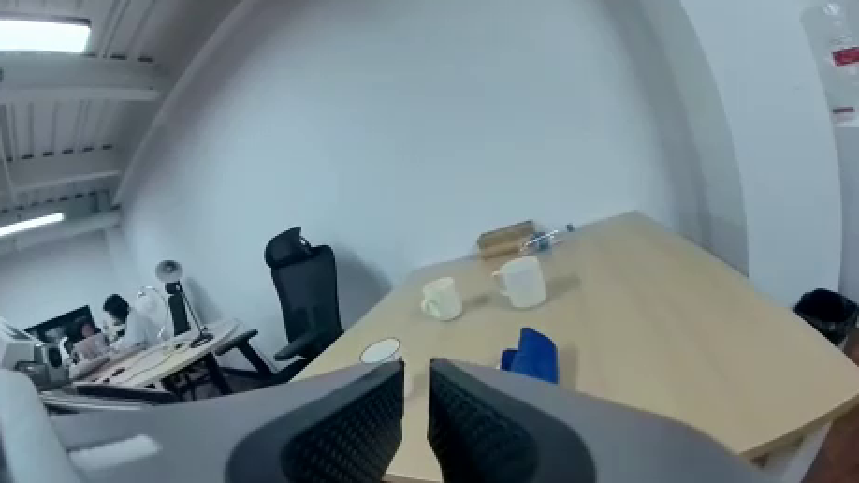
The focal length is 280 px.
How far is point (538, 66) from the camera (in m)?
0.963
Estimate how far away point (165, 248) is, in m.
2.476
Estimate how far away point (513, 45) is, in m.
0.977
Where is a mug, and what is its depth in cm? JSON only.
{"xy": [519, 279], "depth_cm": 59.3}
